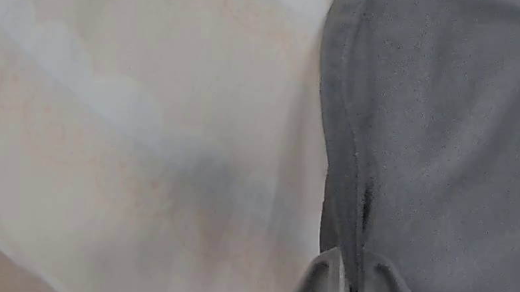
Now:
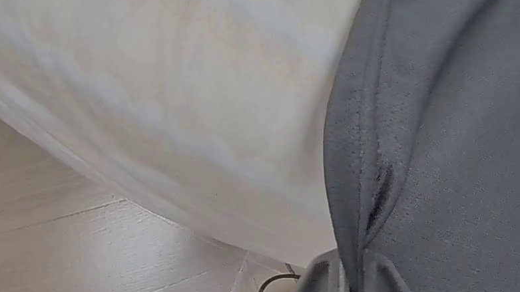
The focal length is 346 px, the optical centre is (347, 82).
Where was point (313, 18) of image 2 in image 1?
[186, 107]
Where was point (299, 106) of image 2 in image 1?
[144, 246]
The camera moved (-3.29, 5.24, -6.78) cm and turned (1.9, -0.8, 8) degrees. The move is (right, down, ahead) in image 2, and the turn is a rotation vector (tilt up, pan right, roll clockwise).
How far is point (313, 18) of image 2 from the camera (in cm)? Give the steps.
Match in image 1: (186, 107)
Lens distortion: too large to triangulate
Depth by eye ≈ 17.8 cm
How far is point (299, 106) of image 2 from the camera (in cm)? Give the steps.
Match in image 1: (144, 246)
Lens distortion: too large to triangulate
Depth by eye ≈ 16.1 cm
